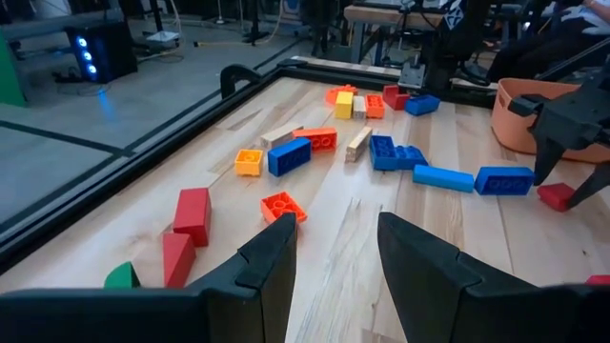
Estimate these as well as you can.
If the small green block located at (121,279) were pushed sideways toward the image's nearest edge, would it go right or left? Left
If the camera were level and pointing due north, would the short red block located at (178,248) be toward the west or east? West
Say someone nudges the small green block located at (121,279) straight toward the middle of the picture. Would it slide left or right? Right
